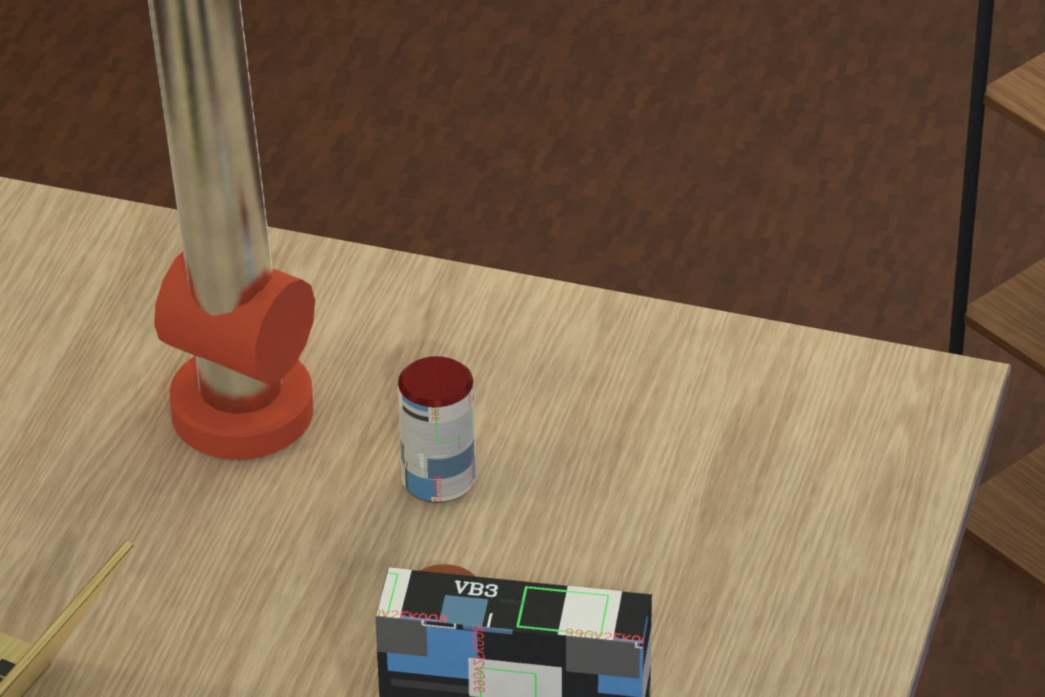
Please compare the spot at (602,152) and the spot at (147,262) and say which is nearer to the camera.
The spot at (147,262)
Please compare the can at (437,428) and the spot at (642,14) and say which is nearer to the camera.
The can at (437,428)
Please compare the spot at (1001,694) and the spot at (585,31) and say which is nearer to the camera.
The spot at (1001,694)
